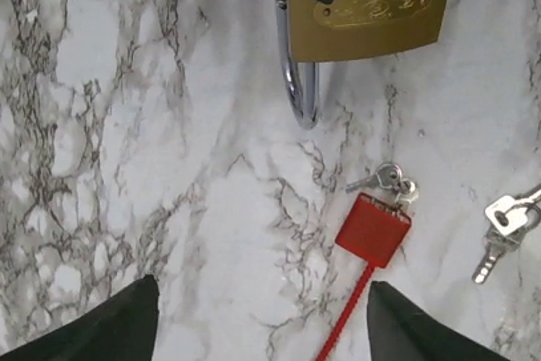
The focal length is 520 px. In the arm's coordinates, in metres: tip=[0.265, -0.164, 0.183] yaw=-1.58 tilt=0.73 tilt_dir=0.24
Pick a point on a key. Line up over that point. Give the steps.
Key: at (508, 216)
Spot straight below the gripper: (336, 212)
Gap right in the image ≈ 0.096 m
Gap up in the image ≈ 0.000 m
Image right, in the arm's axes = (cos(yaw), sin(yaw)) = (cos(-1.58), sin(-1.58)) = (-0.009, -1.000)
Image up, in the arm's axes = (-sin(yaw), cos(yaw)) = (1.000, -0.009)
Move = gap right × image right + gap up × image up = 0.096 × (-0.009, -1.000) + 0.000 × (1.000, -0.009) = (-0.001, -0.096) m
Target = tip + move = (0.265, -0.164) + (-0.001, -0.096) = (0.264, -0.260) m
Distance to move = √((-0.001)² + (-0.096)²) = 0.096 m
Lined up before moving (within 0.02 m)? 0.096 ≥ 0.02, so no
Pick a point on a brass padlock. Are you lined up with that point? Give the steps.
Brass padlock: at (386, 9)
Spot straight below the gripper: (336, 212)
Gap right in the image ≈ 0.029 m
Gap up in the image ≈ 0.094 m
Image right, in the arm's axes = (cos(yaw), sin(yaw)) = (cos(-1.58), sin(-1.58)) = (-0.009, -1.000)
Image up, in the arm's axes = (-sin(yaw), cos(yaw)) = (1.000, -0.009)
Move = gap right × image right + gap up × image up = 0.029 × (-0.009, -1.000) + 0.094 × (1.000, -0.009) = (0.094, -0.030) m
Target = tip + move = (0.265, -0.164) + (0.094, -0.030) = (0.359, -0.194) m
Distance to move = √(0.094² + (-0.030)²) = 0.099 m
Lined up (within 0.02 m)? 0.099 ≥ 0.02, so no
